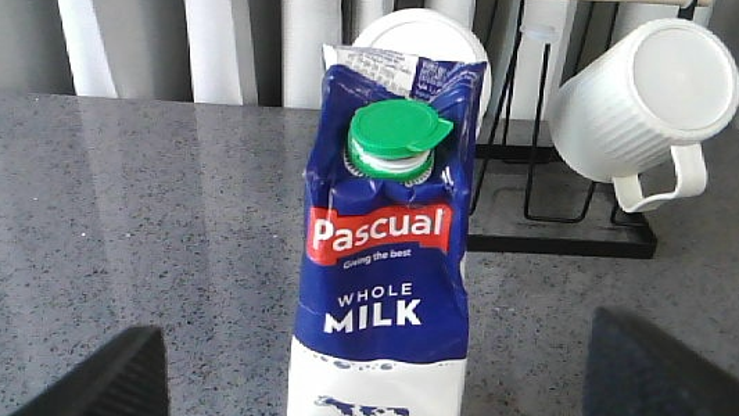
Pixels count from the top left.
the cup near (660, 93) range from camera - 38.5 cm
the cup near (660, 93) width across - 11.3 cm
